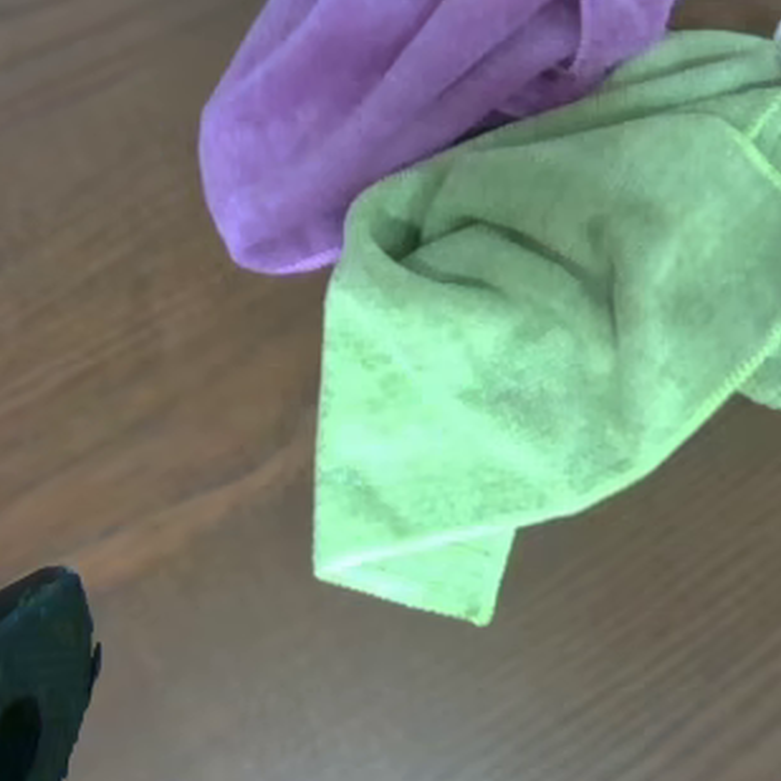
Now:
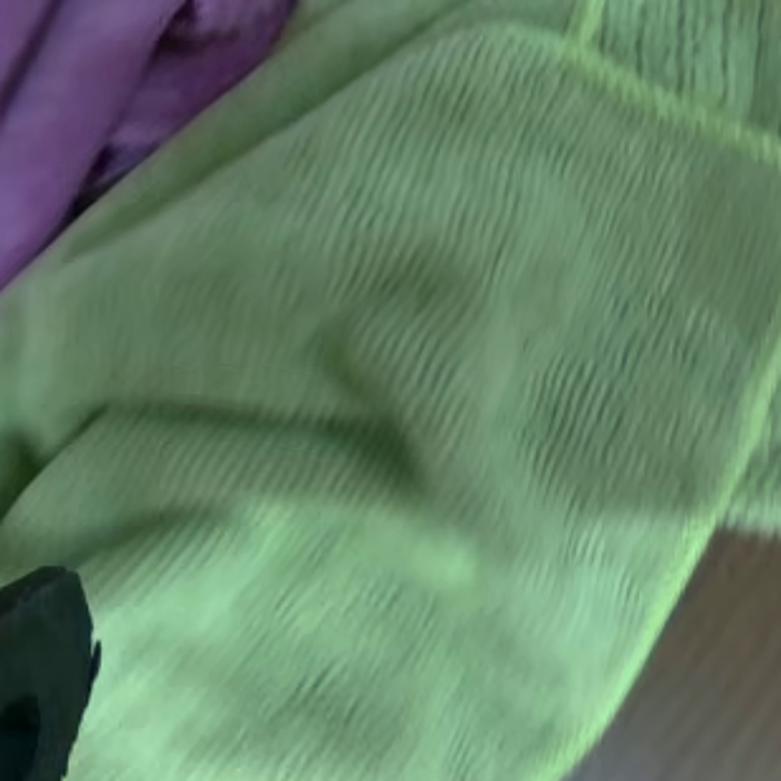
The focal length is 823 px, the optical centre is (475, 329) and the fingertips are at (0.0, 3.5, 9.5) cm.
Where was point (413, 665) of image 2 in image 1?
[568, 402]
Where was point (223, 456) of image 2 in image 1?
[523, 262]
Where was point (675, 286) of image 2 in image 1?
[755, 267]
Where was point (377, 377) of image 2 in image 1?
[611, 248]
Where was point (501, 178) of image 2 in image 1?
[693, 185]
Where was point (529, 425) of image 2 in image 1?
[668, 300]
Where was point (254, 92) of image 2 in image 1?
[584, 108]
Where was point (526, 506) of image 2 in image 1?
[655, 338]
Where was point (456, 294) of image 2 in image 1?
[659, 224]
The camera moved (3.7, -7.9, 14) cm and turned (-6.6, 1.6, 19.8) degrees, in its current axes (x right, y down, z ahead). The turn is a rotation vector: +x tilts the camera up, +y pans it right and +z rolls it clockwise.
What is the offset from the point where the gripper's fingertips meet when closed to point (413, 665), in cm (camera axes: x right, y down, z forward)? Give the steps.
Match in image 1: (568, 402)
Lens distortion: small
Corrected for the turn = (568, 402) rotated by (6.6, -1.6, -19.8) degrees = (548, 277)
Disparity in y = 277 − 665 = -388 px
Pixels from centre = 277 − 329 = -52 px
Depth = (focal length × move down − pixels from centre × move ahead) / disparity = (823 × (-7.9) − (-52) × 14) / (-388) = (-6501.7 − (-728)) / (-388) = -5773.7 / (-388) = 14.9 cm
Right of the camera = (x − centre x) × depth / focal length = (413 − 475) × 14.9 / 823 = -1.1 cm
Down from the camera = (y − centre y) × depth / focal length = (665 − 329) × 14.9 / 823 = 6.1 cm
From the fingertips = (right, down, depth) − fingertips = (-1.1, 6.1, 14.9) − (0.0, 3.5, 9.5) = (-1.1, 2.6, 5.4) cm
Between the fingers? no
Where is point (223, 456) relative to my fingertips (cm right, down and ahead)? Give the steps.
Match in image 1: (523, 262)
Lens distortion: small
Corrected for the turn = (523, 262) rotated by (6.6, -1.6, -19.8) degrees = (459, 159)
Disparity in y = 159 − 456 = -297 px
Pixels from centre = 159 − 329 = -170 px
Depth = (focal length × move down − pixels from centre × move ahead) / disparity = (823 × (-7.9) − (-170) × 14) / (-297) = (-6501.7 − (-2380)) / (-297) = -4121.7 / (-297) = 13.9 cm
Right of the camera = (x − centre x) × depth / focal length = (223 − 475) × 13.9 / 823 = -4.3 cm
Down from the camera = (y − centre y) × depth / focal length = (456 − 329) × 13.9 / 823 = 2.1 cm
From the fingertips = (right, down, depth) − fingertips = (-4.3, 2.1, 13.9) − (0.0, 3.5, 9.5) = (-4.3, -1.4, 4.4) cm
Between the fingers? no
